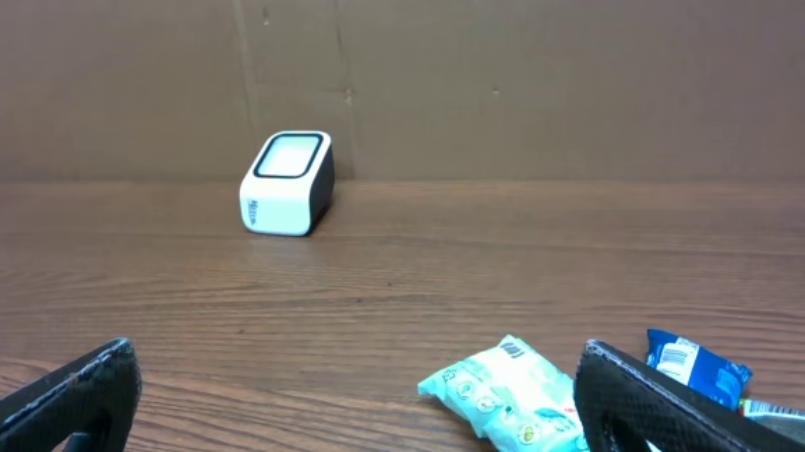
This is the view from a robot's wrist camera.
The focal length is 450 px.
Question: As seen by the hand camera, should the hand move up or down to line up on the mint-green pack?
Answer: Down.

Question: The blue bar, relative to the gripper: left side or right side?
Answer: Right.

Question: gap between jaw tips and the scanner?
Answer: ~42.7 cm.

Question: To center the gripper on the mint-green pack, go left or right?
Answer: Right.

Question: How far ahead, along the approach direction, is the blue bar from the gripper fingers?
Answer: ~13.3 cm.

